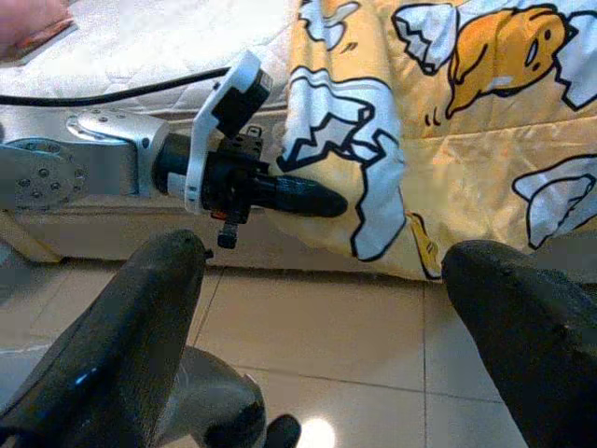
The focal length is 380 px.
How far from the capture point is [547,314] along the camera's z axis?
66 millimetres

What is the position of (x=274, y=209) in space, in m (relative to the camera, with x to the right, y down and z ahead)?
(-0.018, -0.010, 0.317)

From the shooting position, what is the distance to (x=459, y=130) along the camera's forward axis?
56.3 centimetres

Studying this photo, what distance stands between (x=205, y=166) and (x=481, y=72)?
0.428 m

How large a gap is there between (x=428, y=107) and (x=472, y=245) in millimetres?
515

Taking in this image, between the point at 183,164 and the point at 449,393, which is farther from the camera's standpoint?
the point at 449,393

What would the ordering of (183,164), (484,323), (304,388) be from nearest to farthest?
(484,323)
(183,164)
(304,388)

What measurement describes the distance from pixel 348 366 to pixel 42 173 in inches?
28.93

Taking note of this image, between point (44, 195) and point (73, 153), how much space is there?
0.106 feet

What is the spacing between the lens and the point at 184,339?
9.0cm

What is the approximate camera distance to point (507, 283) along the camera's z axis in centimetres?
7.6

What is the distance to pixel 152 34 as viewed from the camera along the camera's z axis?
828 millimetres

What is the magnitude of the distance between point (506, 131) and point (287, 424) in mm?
659

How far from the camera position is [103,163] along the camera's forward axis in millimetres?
262

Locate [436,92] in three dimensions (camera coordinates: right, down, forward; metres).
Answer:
(0.203, -0.185, 0.543)

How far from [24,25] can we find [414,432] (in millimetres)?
1308

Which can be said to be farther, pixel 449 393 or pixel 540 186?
pixel 449 393

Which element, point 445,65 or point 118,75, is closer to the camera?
point 445,65

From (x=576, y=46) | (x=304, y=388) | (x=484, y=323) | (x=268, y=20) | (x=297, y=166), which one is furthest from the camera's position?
(x=304, y=388)

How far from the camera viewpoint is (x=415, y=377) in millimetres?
782

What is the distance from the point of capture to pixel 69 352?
0.058 metres

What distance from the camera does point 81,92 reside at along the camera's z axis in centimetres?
79.1

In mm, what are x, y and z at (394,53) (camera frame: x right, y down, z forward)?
(144, -244, 548)
